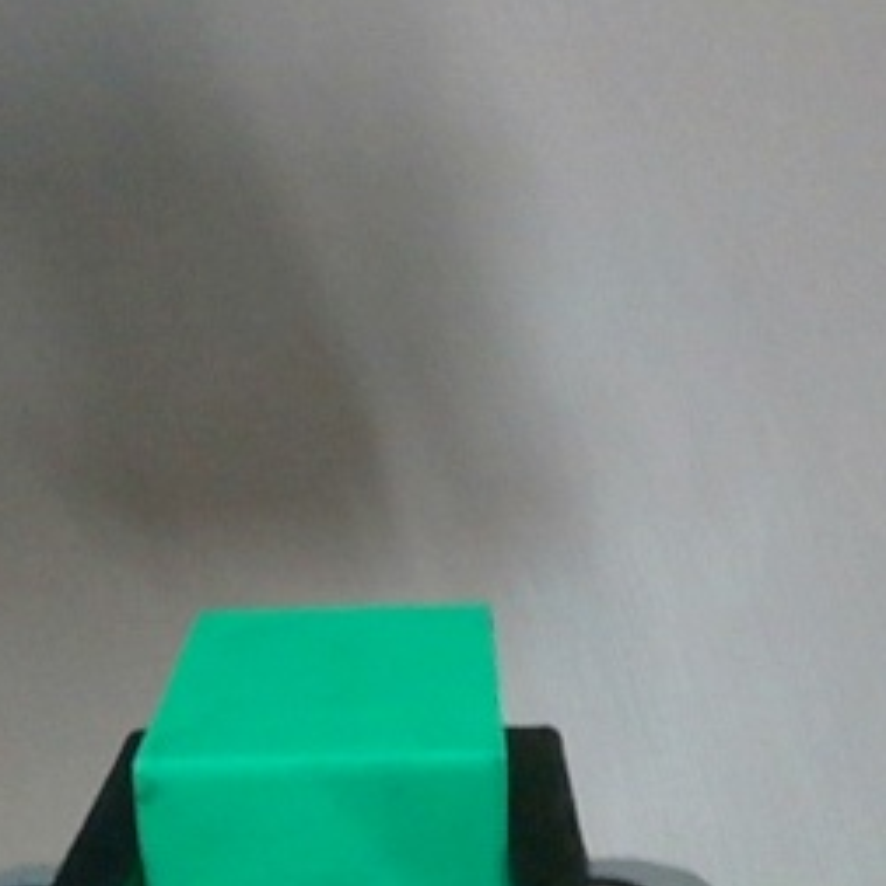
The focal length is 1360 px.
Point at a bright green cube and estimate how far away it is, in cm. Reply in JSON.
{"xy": [327, 758], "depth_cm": 12.4}
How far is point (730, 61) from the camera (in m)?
0.227
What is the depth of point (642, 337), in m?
0.227
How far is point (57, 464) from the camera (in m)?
0.223
